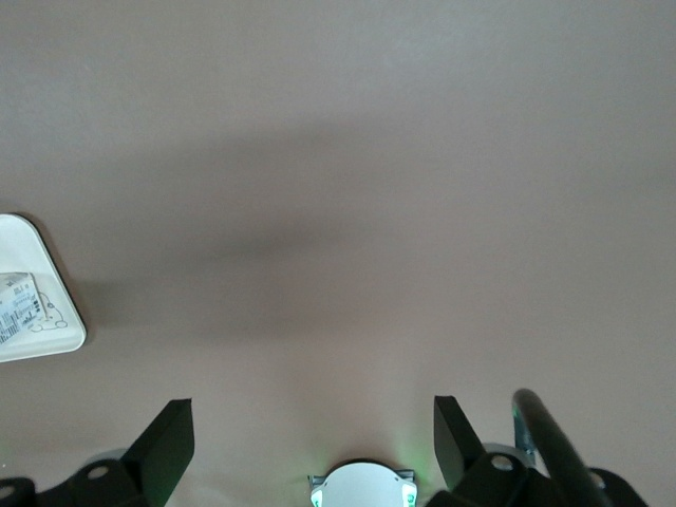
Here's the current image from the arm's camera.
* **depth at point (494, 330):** 59.4 cm.
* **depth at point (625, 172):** 50.1 cm.
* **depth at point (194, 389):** 65.3 cm.
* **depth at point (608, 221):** 52.5 cm.
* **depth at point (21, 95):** 48.7 cm.
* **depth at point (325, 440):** 68.9 cm.
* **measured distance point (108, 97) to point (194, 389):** 44.0 cm.
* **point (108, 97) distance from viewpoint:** 48.5 cm.
